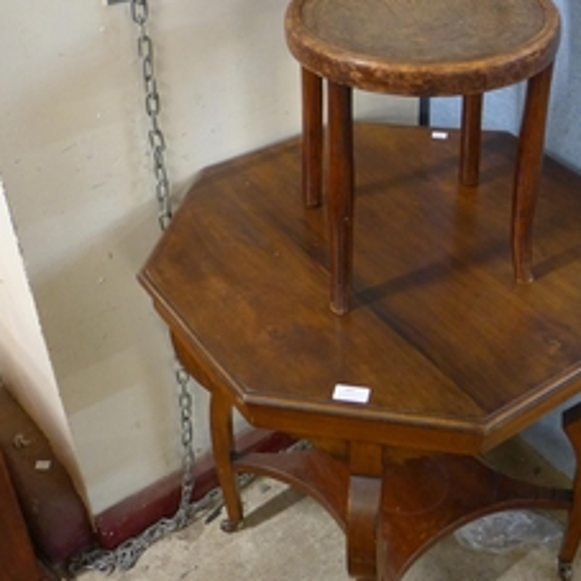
### between the octagonal table and the table lower shelf which is further from camera
the table lower shelf

### From the camera, how far is the metal chain?
1.89 meters

